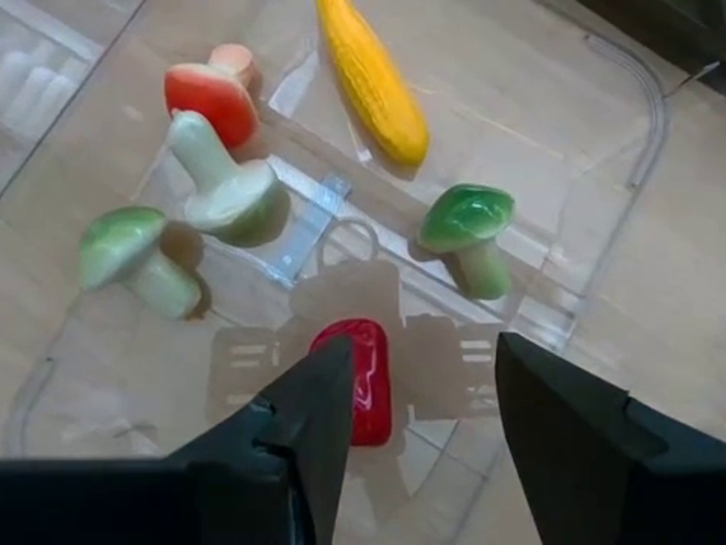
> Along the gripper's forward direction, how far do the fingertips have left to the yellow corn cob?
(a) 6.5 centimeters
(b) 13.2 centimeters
a
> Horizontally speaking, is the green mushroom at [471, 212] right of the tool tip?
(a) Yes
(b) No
a
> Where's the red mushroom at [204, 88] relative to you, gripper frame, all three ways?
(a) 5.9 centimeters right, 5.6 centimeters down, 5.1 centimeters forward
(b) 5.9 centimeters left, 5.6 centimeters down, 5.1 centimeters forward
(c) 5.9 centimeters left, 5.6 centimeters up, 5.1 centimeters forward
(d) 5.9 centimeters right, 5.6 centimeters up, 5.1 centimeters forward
c
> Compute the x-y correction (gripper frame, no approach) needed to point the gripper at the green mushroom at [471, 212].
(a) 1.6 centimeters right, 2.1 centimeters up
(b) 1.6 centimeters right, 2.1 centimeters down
a
